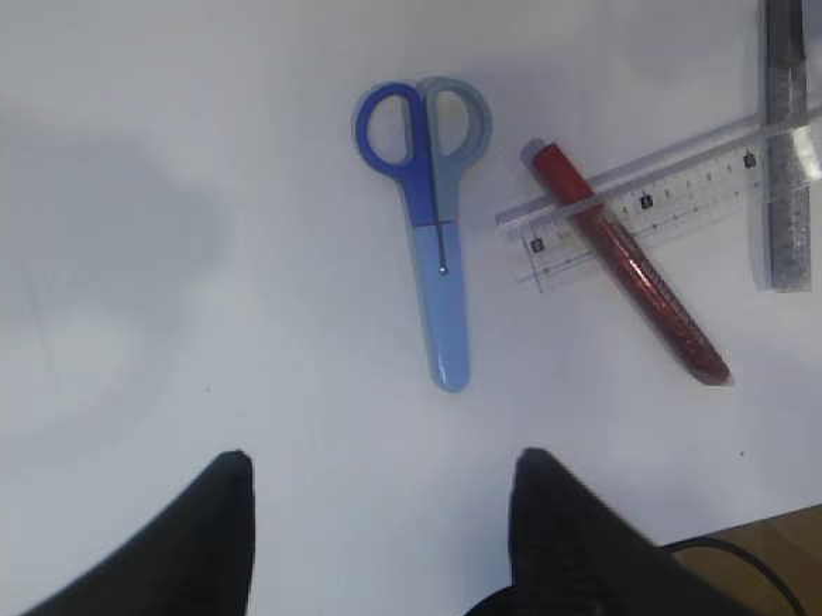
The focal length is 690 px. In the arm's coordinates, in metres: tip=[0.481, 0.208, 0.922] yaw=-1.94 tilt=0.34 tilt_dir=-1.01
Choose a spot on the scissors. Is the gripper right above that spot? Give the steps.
Scissors: pixel (429, 175)
Where the gripper would land: (296, 359)
Offset right in the picture: about 0.050 m
Offset up in the picture: about 0.072 m
Picture right, in the arm's axes = (cos(yaw), sin(yaw)) = (cos(-1.94), sin(-1.94)) = (-0.361, -0.933)
Picture up, in the arm's axes = (-sin(yaw), cos(yaw)) = (0.933, -0.361)
Move = offset right * picture right + offset up * picture up = 0.050 * (-0.361, -0.933) + 0.072 * (0.933, -0.361) = (0.049, -0.073) m
Goal = tip + move = (0.481, 0.208) + (0.049, -0.073) = (0.530, 0.135) m
Length of the move = sqrt(0.049^2 + (-0.073)^2) = 0.088 m
Lined up (within 0.02 m)? 0.088 >= 0.02, so no
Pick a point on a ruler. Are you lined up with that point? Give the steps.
Ruler: pixel (688, 186)
Where the gripper would land: (296, 359)
Offset right in the picture: about 0.161 m
Offset up in the picture: about 0.070 m
Picture right, in the arm's axes = (cos(yaw), sin(yaw)) = (cos(-1.94), sin(-1.94)) = (-0.361, -0.933)
Picture up, in the arm's axes = (-sin(yaw), cos(yaw)) = (0.933, -0.361)
Move = offset right * picture right + offset up * picture up = 0.161 * (-0.361, -0.933) + 0.070 * (0.933, -0.361) = (0.007, -0.175) m
Goal = tip + move = (0.481, 0.208) + (0.007, -0.175) = (0.488, 0.033) m
Length of the move = sqrt(0.007^2 + (-0.175)^2) = 0.175 m
Lined up (within 0.02 m)? 0.175 >= 0.02, so no
